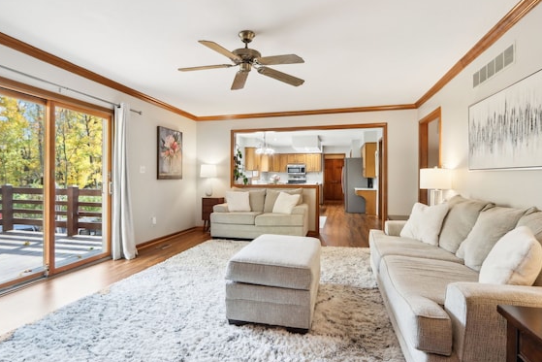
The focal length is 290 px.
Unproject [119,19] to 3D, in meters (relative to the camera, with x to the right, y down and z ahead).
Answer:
(-1.29, -1.37, 2.38)

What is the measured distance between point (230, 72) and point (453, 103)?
2.87 m

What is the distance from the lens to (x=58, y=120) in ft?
11.0

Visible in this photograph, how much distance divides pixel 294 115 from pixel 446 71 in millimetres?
2808

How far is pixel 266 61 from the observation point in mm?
2555

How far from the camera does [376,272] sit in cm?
286

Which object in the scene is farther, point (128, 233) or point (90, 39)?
point (128, 233)

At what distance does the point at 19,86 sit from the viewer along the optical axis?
2.80 metres

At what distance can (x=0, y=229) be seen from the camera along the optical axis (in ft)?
9.49

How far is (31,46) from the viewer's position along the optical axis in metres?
2.81

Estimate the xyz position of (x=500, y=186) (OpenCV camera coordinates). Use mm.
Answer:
(2075, 51, 2628)

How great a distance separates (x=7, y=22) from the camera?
93.8 inches

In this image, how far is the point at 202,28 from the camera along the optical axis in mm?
2532

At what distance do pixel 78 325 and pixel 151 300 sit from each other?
0.58 metres

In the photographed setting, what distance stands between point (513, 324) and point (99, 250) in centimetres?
451

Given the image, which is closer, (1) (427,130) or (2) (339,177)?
(1) (427,130)

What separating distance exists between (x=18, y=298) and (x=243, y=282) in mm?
2214

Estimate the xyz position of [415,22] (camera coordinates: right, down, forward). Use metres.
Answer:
(1.25, -1.37, 2.48)

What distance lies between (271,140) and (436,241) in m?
7.49

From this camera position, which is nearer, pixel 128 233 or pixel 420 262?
pixel 420 262

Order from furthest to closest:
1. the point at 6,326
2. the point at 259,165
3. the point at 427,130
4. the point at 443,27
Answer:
the point at 259,165 → the point at 427,130 → the point at 443,27 → the point at 6,326

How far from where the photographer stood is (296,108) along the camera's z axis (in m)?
5.59

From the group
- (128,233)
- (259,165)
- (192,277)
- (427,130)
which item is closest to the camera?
(192,277)
